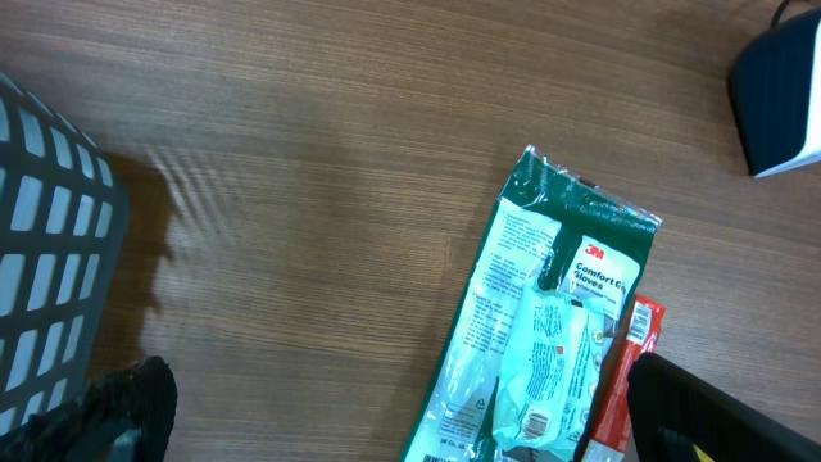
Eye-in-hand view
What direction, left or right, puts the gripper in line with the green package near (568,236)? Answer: Looks like right.
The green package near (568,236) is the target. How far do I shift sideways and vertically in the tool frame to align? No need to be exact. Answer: It's 12 cm to the right and 7 cm down.
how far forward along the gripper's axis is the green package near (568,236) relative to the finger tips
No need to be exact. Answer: Estimated 22 cm.
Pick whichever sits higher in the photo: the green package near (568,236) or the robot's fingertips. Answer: In the photo, the green package near (568,236) appears higher than the robot's fingertips.
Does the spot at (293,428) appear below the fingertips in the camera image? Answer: Yes.
